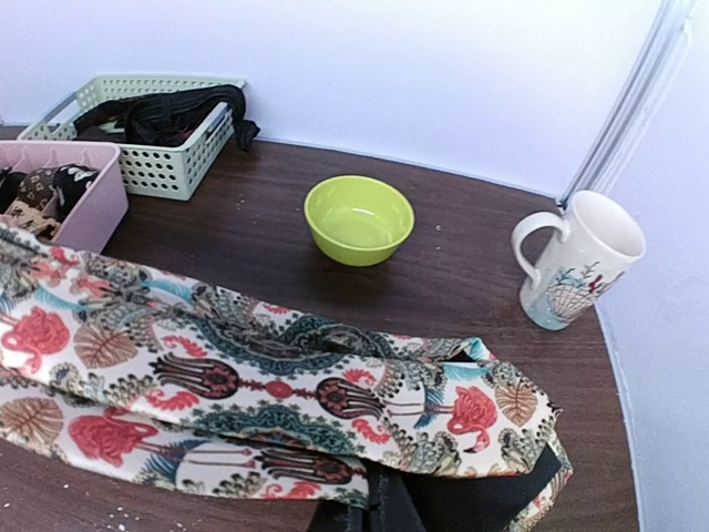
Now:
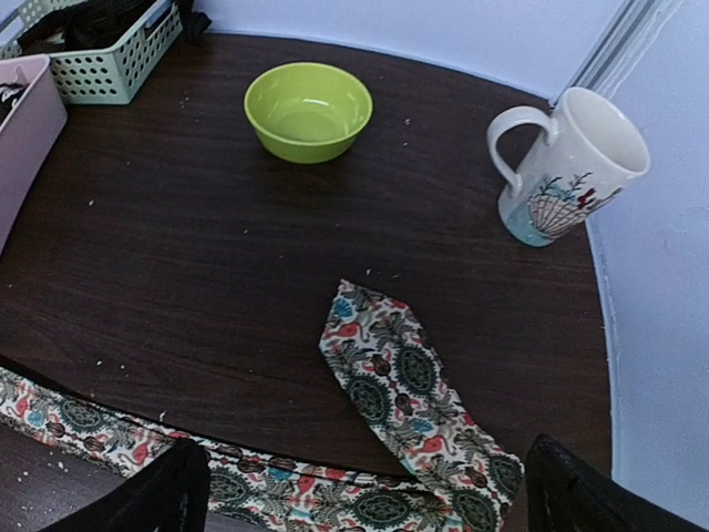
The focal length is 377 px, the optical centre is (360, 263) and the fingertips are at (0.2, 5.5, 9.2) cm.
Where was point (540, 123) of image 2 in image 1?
[555, 225]
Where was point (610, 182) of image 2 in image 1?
[615, 267]
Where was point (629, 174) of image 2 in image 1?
[629, 259]
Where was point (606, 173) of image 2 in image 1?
[611, 260]
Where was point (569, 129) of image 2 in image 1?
[579, 227]
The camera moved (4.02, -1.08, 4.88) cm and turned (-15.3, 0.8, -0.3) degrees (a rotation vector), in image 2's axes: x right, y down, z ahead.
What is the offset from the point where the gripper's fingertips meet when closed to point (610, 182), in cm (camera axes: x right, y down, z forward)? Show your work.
Match in image 1: (615, 267)
Lens distortion: too large to triangulate
Depth by eye ≈ 23.5 cm
Right of the camera ≈ 18.9 cm
Down from the camera ≈ -6.1 cm
From the fingertips = (right, down, depth) - fingertips = (18.9, -6.1, 23.5) - (0.2, 5.5, 9.2) = (18.7, -11.6, 14.3) cm
Between the fingers? no
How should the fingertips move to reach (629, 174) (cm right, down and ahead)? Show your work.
Match in image 1: (629, 259)
Lens distortion: too large to triangulate
Depth by eye ≈ 22.4 cm
Right of the camera ≈ 20.0 cm
Down from the camera ≈ -6.6 cm
From the fingertips = (right, down, depth) - fingertips = (20.0, -6.6, 22.4) - (0.2, 5.5, 9.2) = (19.8, -12.1, 13.2) cm
Between the fingers? no
